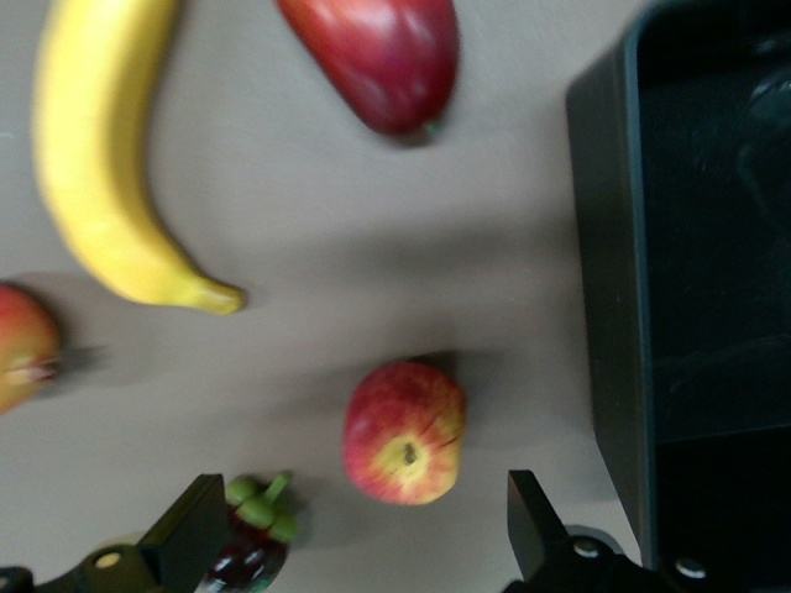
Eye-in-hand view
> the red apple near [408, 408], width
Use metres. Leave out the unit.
0.060
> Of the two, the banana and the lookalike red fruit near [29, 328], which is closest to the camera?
banana
